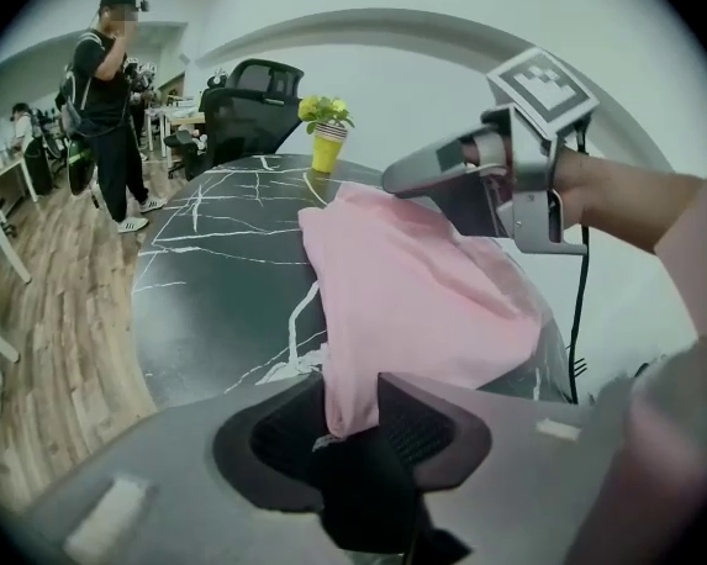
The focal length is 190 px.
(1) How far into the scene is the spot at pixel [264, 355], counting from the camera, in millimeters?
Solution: 105
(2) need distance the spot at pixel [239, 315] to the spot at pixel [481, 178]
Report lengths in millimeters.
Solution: 215
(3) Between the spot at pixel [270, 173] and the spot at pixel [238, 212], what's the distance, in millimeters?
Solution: 165
